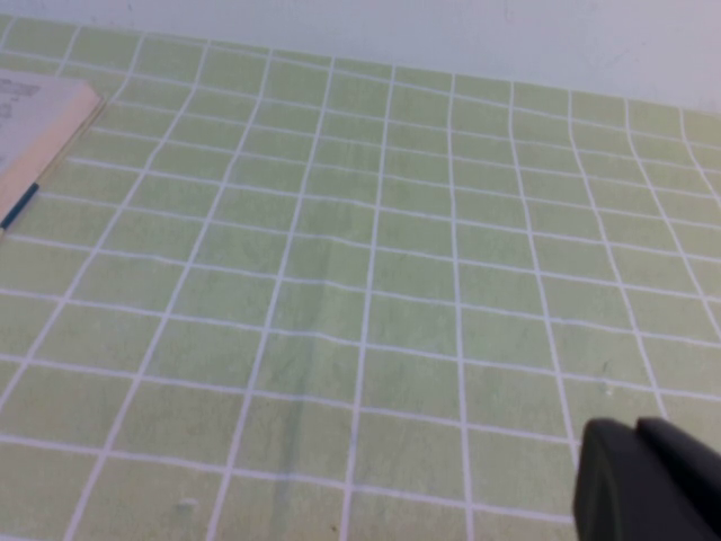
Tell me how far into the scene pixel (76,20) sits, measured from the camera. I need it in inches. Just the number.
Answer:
21.1
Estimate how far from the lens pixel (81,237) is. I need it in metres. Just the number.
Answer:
0.363
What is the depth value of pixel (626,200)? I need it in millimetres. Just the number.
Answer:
463
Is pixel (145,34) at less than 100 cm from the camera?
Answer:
Yes
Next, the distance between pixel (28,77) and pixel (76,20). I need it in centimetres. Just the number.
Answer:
10.5
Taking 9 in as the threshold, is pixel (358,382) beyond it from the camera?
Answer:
Yes
